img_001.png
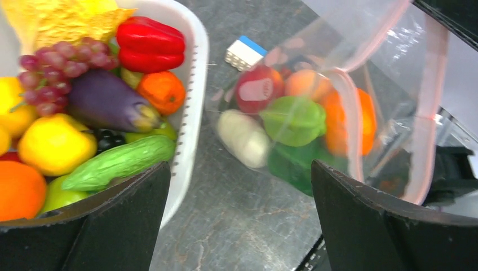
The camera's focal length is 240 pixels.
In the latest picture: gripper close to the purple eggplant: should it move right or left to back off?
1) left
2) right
2) right

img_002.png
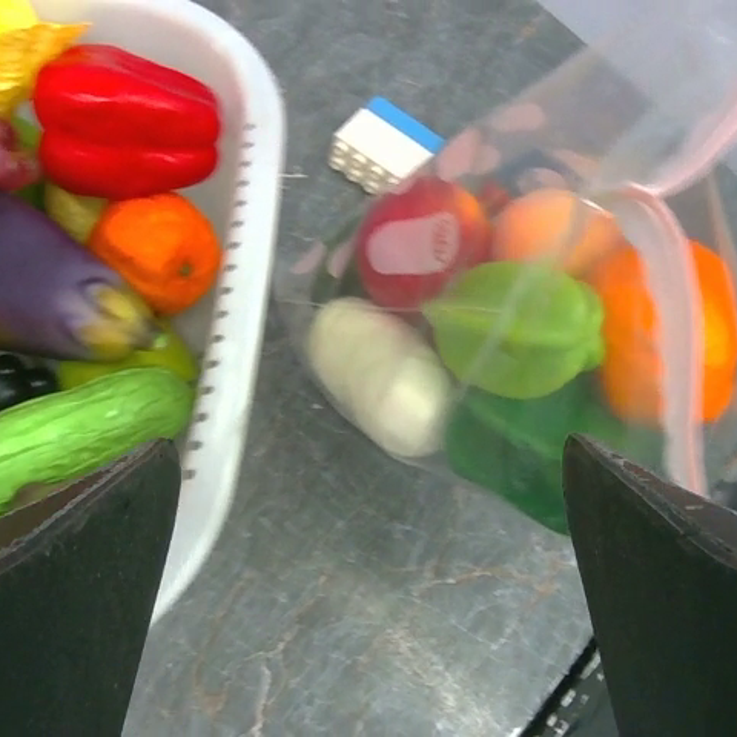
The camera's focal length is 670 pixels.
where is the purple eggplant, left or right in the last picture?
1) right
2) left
2) left

